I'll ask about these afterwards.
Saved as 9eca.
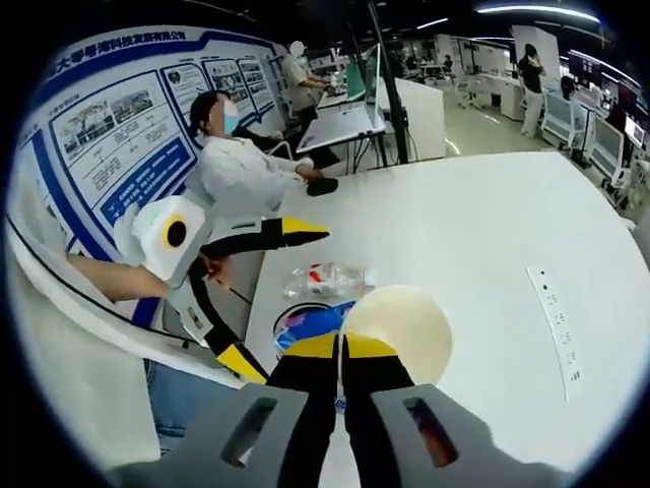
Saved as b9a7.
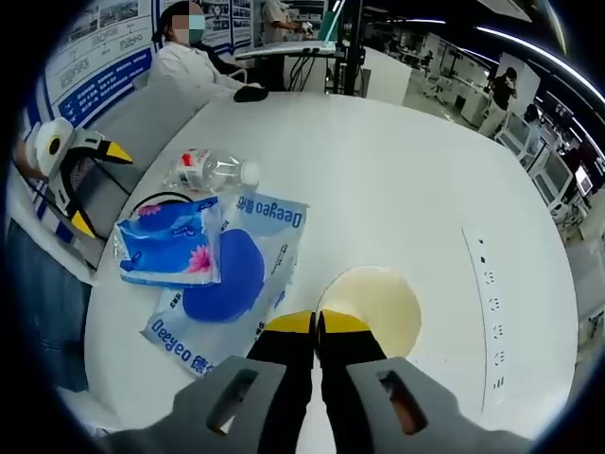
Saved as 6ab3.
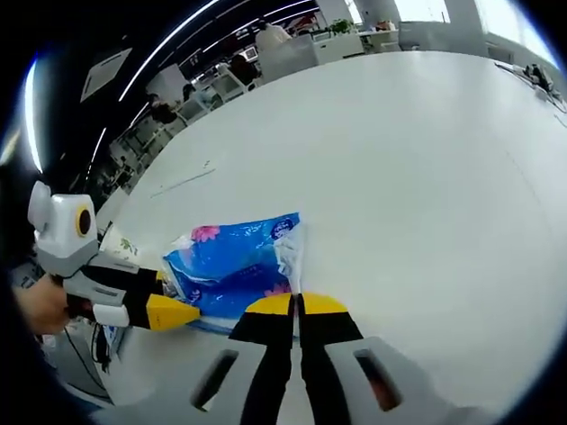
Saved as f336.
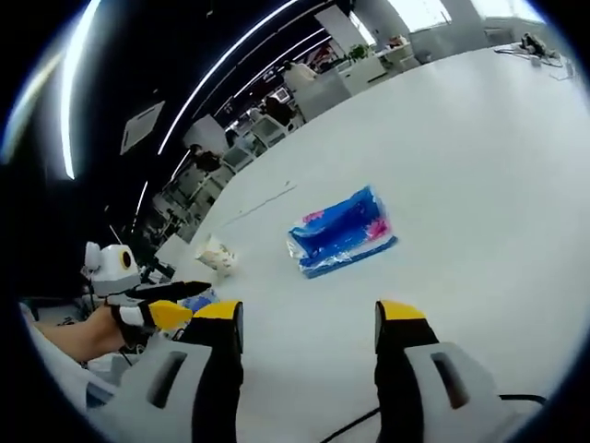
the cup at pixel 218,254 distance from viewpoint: 14.3 inches
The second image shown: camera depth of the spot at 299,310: 7.0 inches
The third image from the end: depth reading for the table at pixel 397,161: 12.6 inches
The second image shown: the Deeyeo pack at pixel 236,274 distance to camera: 7.1 inches
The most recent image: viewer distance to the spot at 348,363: 5.5 inches
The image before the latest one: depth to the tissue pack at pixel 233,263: 6.0 inches
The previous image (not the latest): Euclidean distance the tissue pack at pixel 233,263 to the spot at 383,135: 8.5 inches
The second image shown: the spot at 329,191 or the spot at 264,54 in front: the spot at 329,191
